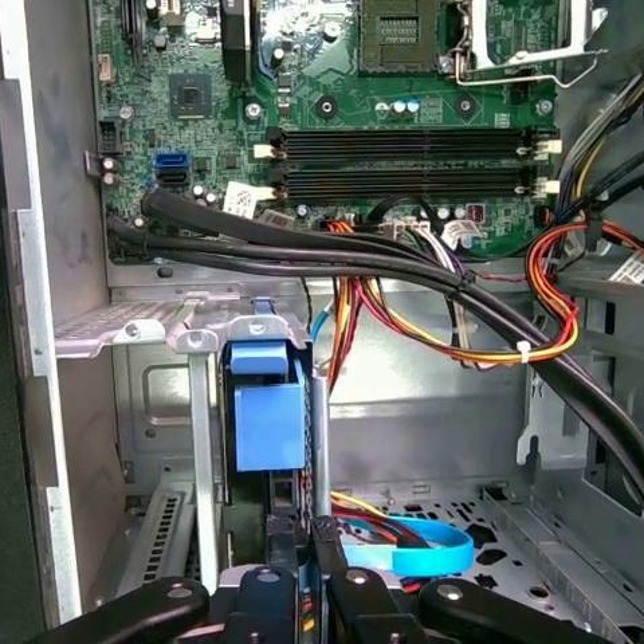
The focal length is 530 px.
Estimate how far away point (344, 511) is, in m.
0.216
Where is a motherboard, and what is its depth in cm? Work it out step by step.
Location: (325, 108)
Endpoints: (98, 128), (553, 128)
Span in pixels = 553 - 98 = 455 px
Actual span: about 24.1 cm
Depth = focal length * actual span / span in pixels = 530 * 24.1 / 455 = 28.1 cm
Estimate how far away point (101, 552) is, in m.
0.243
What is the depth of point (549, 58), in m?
0.264
